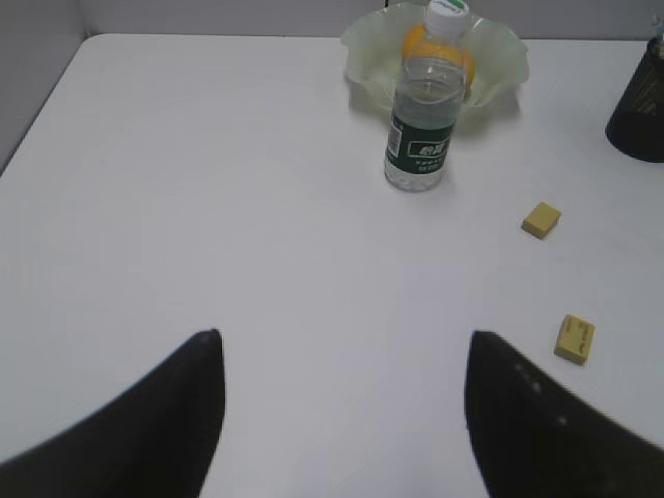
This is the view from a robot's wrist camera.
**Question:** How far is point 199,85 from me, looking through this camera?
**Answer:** About 608mm

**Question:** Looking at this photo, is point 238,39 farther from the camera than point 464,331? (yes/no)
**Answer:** Yes

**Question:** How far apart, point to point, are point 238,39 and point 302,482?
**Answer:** About 554mm

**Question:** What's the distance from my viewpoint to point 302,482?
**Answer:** About 321mm

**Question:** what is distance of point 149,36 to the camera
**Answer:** About 676mm

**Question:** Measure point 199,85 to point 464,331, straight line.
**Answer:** About 418mm

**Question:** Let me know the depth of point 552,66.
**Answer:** About 657mm

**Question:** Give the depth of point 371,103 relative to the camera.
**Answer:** About 594mm

